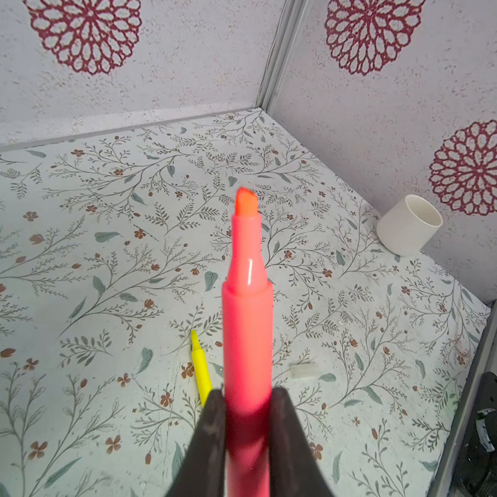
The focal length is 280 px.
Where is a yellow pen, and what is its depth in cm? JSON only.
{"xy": [199, 370], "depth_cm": 32.2}
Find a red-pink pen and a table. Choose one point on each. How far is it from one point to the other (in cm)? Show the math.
Red-pink pen: at (248, 300), depth ≈ 7.6 cm
Table: at (49, 214), depth ≈ 39.3 cm
Difference in the image plane ≈ 28.8 cm
Depth difference = 39.3 − 7.6 = 31.7 cm
Distance = √(difference in the image plane² + depth difference²) = √(28.8² + 31.7²) = 42.8 cm
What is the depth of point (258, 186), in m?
0.571
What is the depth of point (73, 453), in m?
0.257
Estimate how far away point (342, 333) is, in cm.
42.3
